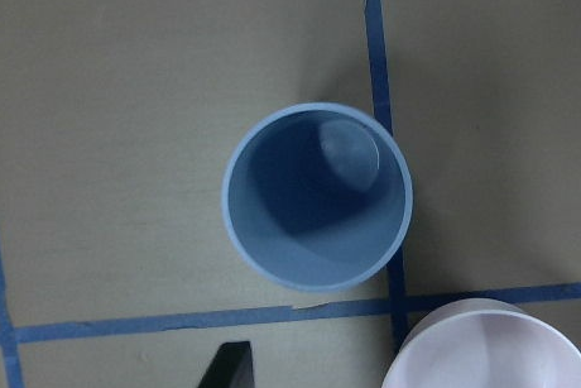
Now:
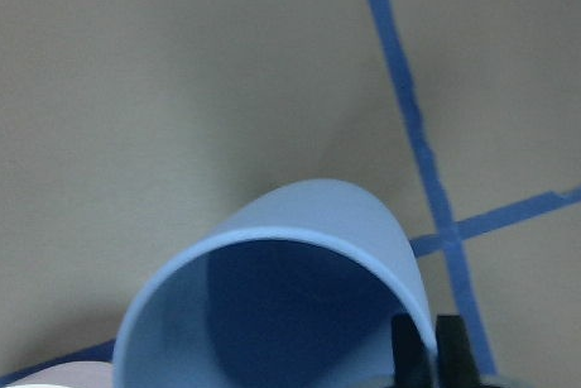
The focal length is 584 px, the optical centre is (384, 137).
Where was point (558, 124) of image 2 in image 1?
out of view
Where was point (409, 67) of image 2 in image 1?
out of view
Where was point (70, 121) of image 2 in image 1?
out of view
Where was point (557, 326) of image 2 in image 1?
out of view
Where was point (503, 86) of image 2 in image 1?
out of view
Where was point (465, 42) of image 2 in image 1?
out of view
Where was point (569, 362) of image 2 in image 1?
out of view
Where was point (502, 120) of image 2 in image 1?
out of view
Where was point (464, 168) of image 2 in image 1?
out of view
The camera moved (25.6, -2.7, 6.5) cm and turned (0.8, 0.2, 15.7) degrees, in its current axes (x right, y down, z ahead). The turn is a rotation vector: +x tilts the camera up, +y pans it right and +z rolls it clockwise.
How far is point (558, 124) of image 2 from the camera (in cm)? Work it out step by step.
Match in image 1: out of view, so can't triangulate
Depth ≈ 27.4 cm
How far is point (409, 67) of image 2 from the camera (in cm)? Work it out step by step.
Match in image 1: out of view, so can't triangulate
Depth ≈ 27.0 cm
